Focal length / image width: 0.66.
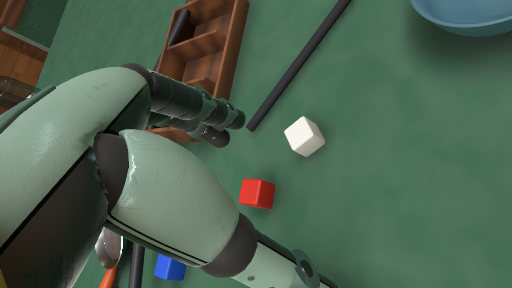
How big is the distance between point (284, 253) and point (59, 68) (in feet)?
3.959

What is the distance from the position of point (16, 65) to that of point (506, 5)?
127.35 inches

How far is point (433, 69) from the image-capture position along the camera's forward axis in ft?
1.006

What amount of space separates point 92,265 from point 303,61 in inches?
19.03

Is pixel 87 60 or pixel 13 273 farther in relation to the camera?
pixel 87 60

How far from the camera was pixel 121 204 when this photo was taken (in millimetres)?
73

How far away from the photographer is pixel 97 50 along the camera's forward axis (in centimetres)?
91.1

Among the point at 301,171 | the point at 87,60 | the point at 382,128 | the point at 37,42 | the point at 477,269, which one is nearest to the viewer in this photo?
the point at 477,269

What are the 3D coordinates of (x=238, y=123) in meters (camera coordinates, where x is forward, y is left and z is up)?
(0.179, 0.009, 0.011)

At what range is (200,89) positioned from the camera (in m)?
0.152

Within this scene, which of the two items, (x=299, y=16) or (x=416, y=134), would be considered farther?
(x=299, y=16)

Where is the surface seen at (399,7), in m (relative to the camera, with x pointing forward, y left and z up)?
(0.350, -0.146, 0.139)

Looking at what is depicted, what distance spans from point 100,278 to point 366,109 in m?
0.487

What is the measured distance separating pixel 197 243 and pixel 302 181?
0.931ft

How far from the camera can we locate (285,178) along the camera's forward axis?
1.231ft

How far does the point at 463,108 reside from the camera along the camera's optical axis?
280 millimetres

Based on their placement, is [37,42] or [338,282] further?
[37,42]

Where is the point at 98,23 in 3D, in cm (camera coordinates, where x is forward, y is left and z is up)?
(97.8, 44.8, 34.3)

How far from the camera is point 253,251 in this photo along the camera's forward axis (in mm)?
94

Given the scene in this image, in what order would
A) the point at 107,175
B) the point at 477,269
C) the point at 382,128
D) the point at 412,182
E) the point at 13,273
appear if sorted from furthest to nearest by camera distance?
the point at 382,128, the point at 412,182, the point at 477,269, the point at 107,175, the point at 13,273

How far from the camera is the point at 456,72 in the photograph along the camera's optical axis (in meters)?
0.293

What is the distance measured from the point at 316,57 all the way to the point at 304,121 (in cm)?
9.8

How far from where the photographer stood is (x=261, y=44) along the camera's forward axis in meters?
0.474
